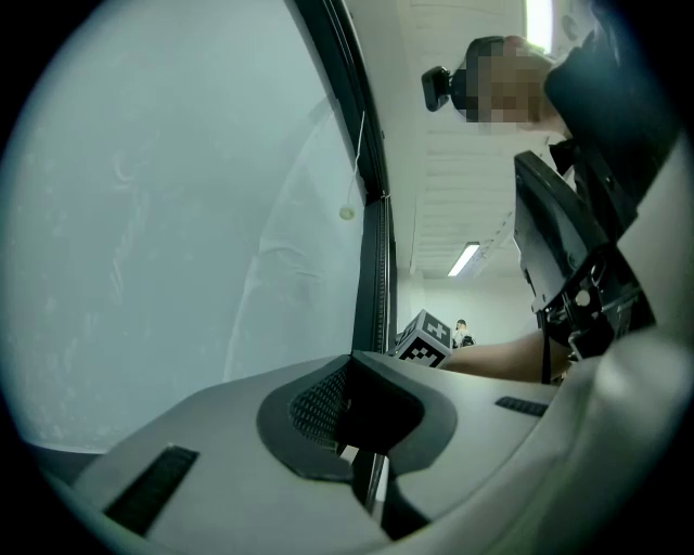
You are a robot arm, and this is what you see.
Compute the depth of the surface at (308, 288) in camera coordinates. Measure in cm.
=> 24.9 centimetres
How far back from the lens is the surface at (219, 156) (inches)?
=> 3.9 inches
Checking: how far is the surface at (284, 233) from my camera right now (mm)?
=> 195 millimetres
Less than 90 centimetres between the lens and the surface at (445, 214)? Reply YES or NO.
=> NO
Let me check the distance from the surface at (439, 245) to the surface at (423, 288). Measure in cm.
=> 94.7 centimetres
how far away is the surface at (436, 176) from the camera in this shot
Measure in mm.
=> 1512 millimetres
